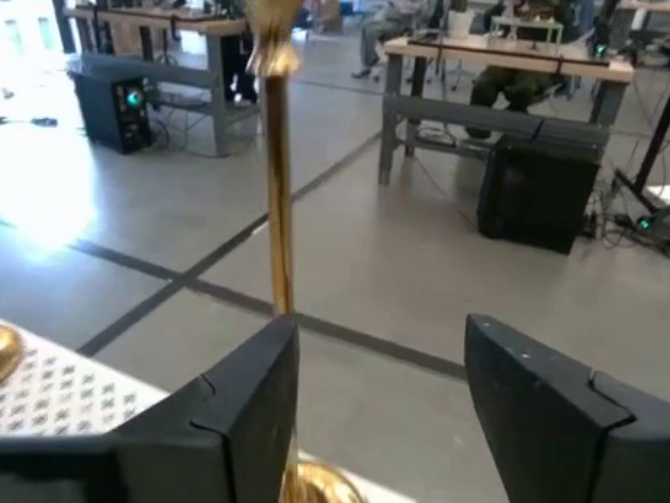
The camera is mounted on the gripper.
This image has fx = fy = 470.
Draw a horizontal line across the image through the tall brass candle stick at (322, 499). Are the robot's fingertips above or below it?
Above
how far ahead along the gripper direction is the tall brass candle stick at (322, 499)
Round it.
6 centimeters
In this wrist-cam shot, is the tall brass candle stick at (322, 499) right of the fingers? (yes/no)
No
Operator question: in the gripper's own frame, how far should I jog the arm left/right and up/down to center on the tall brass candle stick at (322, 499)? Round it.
Left: 2 centimeters and down: 12 centimeters
